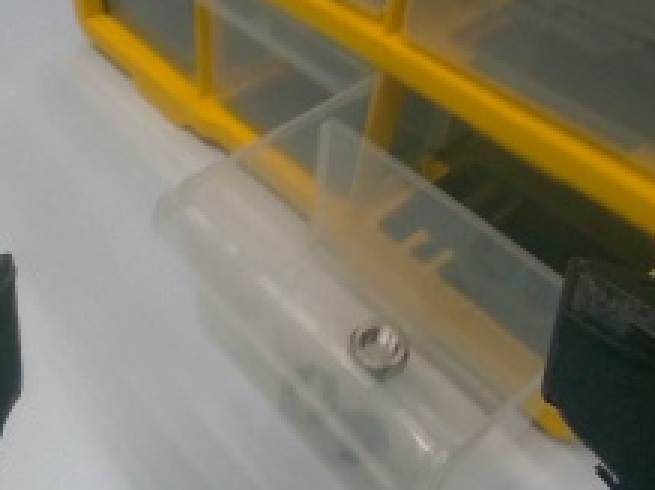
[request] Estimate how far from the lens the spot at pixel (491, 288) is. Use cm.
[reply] Roughly 23.3 centimeters.
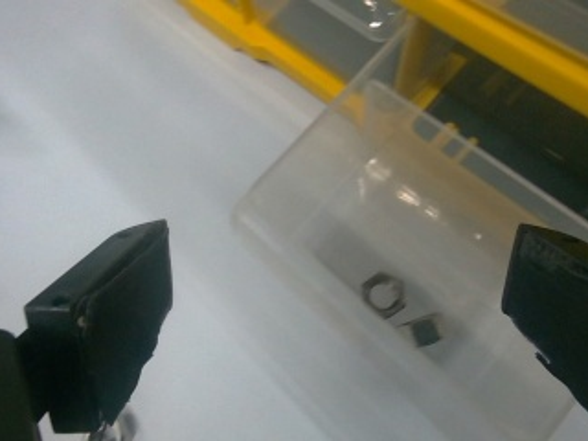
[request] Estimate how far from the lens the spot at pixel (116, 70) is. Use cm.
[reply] Roughly 30.0 centimeters.
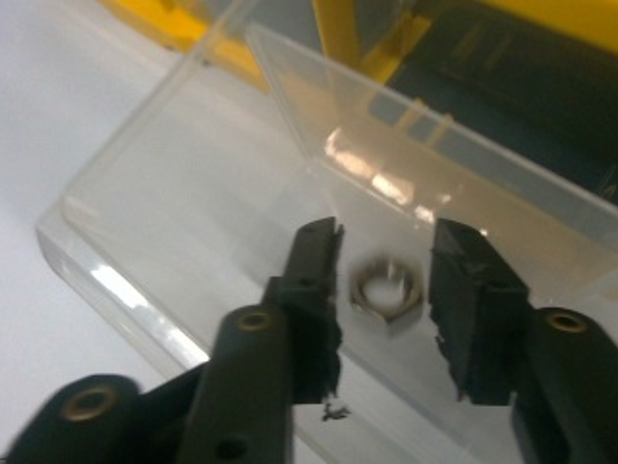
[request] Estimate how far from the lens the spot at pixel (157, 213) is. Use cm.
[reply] Roughly 22.1 centimeters.
